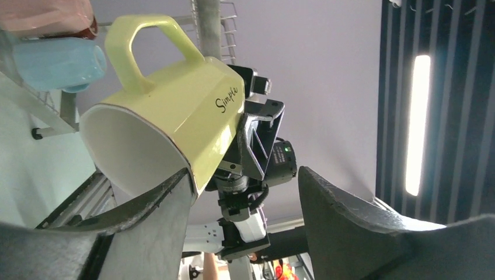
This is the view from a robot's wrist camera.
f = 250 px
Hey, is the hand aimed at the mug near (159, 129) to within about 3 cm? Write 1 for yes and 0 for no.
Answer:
0
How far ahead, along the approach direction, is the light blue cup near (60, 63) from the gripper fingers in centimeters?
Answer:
27.2 cm.
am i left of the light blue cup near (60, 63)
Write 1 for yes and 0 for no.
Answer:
0
